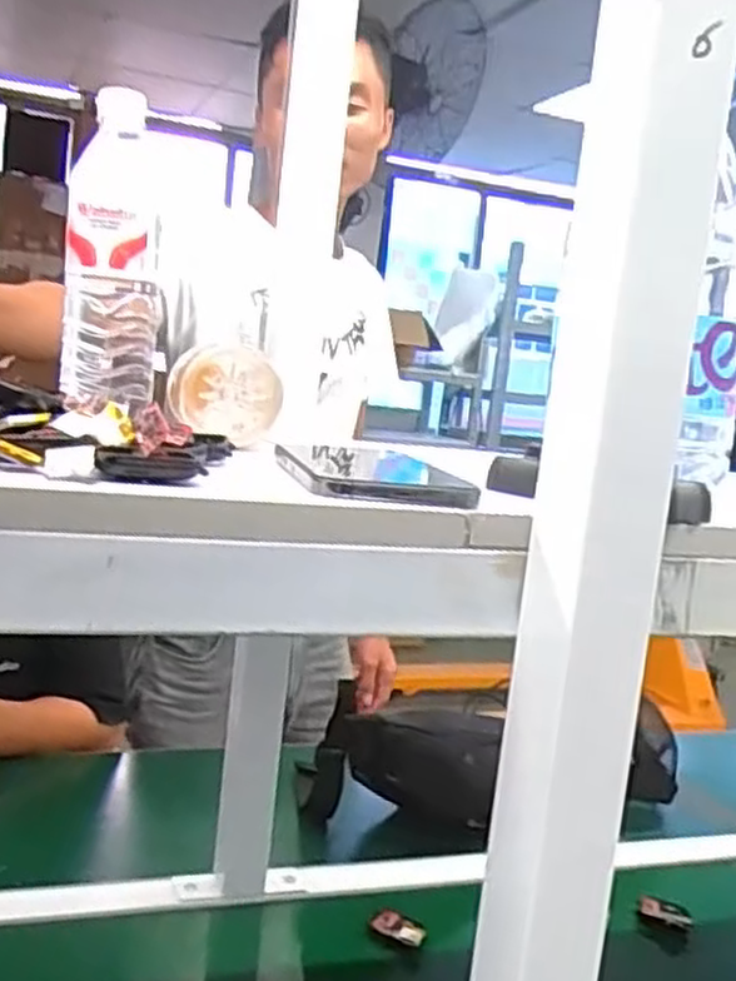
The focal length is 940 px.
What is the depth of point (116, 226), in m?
0.604
